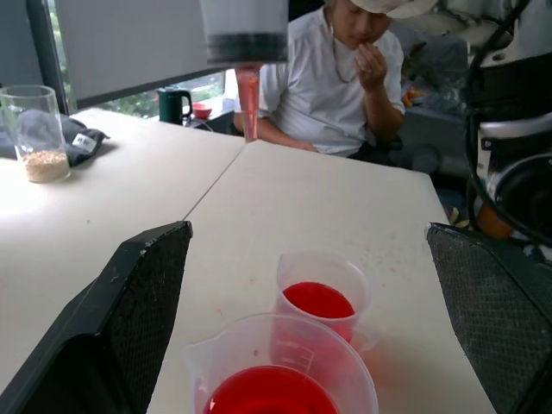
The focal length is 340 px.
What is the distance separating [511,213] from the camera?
0.750 feet

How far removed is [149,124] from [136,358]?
2.463ft

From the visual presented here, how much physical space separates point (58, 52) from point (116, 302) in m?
1.087

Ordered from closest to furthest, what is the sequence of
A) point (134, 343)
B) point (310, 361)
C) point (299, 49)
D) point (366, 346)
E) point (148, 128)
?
point (134, 343)
point (310, 361)
point (366, 346)
point (148, 128)
point (299, 49)

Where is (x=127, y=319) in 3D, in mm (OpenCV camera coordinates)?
(-28, 21, 64)

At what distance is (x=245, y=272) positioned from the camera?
1.259 ft

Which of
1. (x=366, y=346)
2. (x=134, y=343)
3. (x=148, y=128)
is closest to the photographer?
(x=134, y=343)

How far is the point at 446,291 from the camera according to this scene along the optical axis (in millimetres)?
88

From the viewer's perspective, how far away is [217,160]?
0.633 m

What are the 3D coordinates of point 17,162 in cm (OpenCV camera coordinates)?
(-39.8, -7.1, 52.5)

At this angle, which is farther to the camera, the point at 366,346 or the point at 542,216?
the point at 366,346

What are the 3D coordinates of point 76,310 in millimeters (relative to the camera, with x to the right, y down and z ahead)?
(-36, 19, 61)

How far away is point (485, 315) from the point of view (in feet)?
0.235

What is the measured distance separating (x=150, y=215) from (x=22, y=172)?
0.729 ft

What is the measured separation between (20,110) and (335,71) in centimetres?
79.6

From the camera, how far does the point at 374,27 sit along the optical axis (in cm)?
89.1

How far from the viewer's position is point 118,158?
585 millimetres

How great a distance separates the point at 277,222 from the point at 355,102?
27.62 inches

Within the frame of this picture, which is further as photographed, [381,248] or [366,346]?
[381,248]

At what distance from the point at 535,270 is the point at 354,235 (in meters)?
0.418

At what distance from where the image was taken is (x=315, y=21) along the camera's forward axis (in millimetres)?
964

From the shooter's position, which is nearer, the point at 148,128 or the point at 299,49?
the point at 148,128

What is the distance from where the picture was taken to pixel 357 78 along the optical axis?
100.7 centimetres
